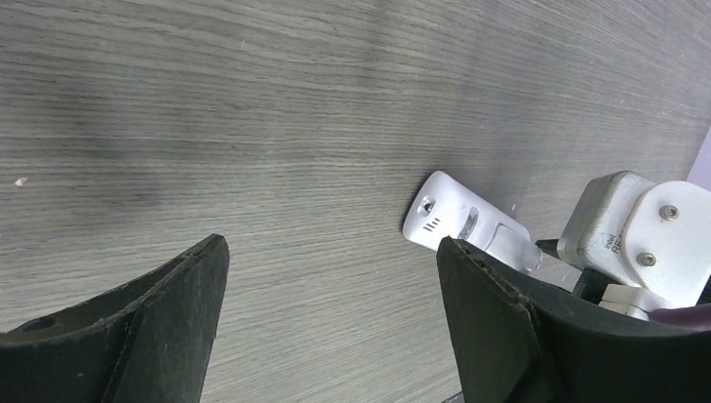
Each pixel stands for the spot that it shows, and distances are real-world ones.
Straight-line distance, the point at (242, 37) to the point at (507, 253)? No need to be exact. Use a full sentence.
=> The straight-line distance between the point at (242, 37) and the point at (507, 253) is 23 cm.
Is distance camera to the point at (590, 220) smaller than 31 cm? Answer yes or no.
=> Yes.
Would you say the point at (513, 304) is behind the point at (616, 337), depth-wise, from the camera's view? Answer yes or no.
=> Yes.
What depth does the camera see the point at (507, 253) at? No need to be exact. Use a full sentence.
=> The point at (507, 253) is at a depth of 30 cm.
